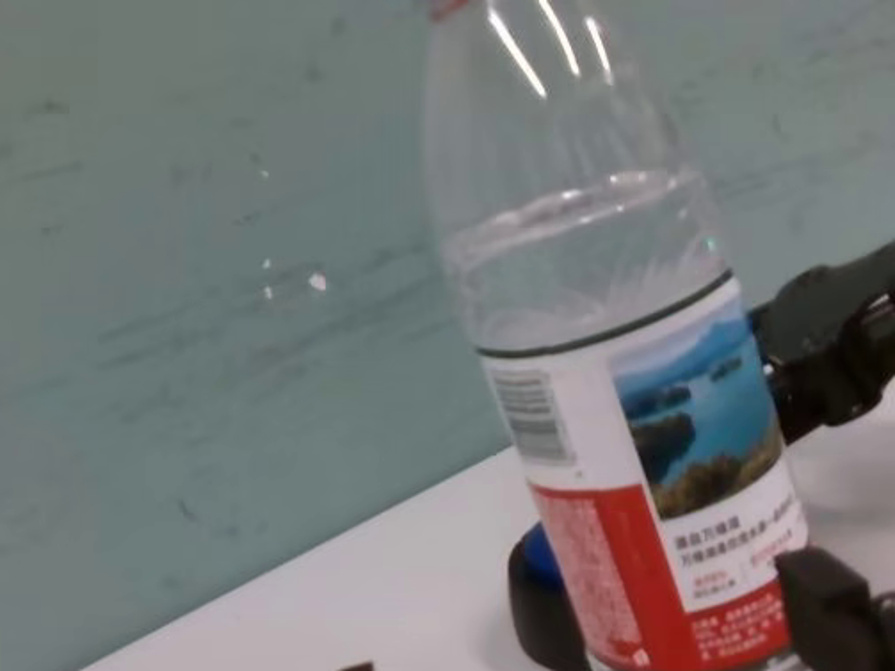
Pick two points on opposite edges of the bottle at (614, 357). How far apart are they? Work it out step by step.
Real size: about 5.9 cm
Endpoints: (496, 396), (745, 315)
Apparent size = sqrt((745 - 496)^2 + (396 - 315)^2) = 262 px
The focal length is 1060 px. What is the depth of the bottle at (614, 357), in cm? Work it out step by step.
Depth = focal length * real size / apparent size = 1060 * 5.9 / 262 = 23.9 cm
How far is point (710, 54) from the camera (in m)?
0.60
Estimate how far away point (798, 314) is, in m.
0.35
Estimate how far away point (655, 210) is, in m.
0.23
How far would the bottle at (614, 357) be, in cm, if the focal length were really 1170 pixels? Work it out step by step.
Depth = focal length * real size / apparent size = 1170 * 5.9 / 262 = 26.3 cm
